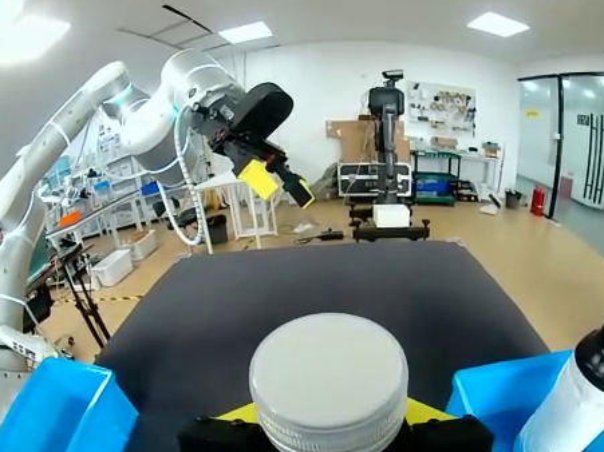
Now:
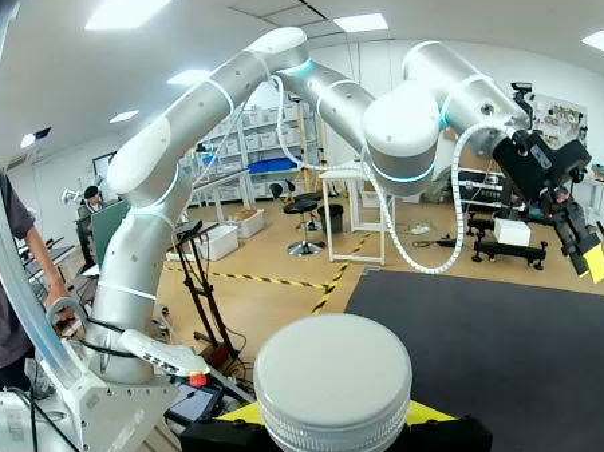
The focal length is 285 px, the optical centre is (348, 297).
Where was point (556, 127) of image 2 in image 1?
[442, 112]
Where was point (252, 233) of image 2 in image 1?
[146, 254]
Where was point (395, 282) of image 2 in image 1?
[195, 263]
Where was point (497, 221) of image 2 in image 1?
[375, 207]
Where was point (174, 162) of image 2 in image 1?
[29, 192]
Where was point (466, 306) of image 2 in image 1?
[247, 271]
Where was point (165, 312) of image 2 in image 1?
[71, 342]
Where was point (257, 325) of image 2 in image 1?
hidden
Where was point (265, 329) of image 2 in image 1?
hidden
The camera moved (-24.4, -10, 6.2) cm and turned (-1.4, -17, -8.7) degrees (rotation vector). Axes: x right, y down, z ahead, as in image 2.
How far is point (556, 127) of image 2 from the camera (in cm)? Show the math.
Same point in image 1: (442, 112)
Lens distortion: too large to triangulate
Depth ~ 273.1 cm
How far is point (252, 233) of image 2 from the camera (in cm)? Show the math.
Same point in image 1: (146, 254)
Lens distortion: too large to triangulate
Depth ~ 296.7 cm
